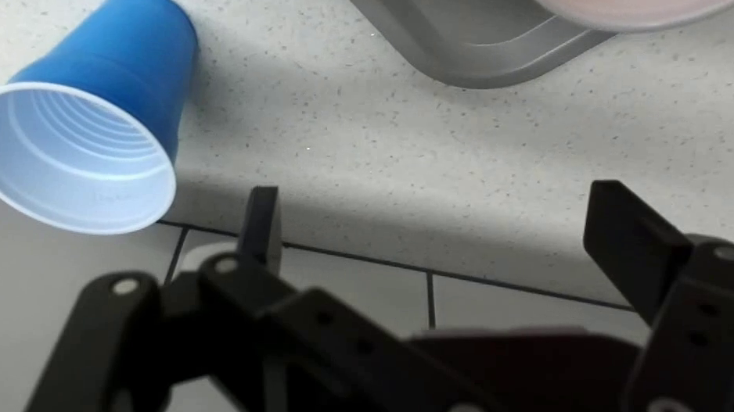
Quick check: width of the blue cup? A rough figure will do. Answer: 12 cm
